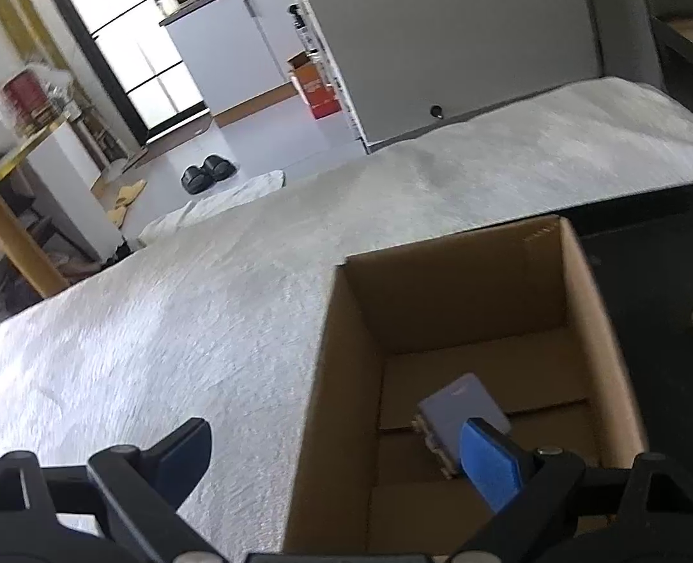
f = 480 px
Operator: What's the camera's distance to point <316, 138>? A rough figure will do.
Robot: 187 cm.
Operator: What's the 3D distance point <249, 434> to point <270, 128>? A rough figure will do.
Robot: 202 cm.
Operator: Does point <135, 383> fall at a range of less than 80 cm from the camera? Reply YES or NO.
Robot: YES.
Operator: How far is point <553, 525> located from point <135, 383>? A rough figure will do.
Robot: 45 cm.
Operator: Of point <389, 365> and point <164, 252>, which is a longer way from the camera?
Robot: Point <164, 252>.
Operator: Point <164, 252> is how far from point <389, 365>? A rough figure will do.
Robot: 43 cm.
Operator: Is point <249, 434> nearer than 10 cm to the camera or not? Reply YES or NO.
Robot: NO.
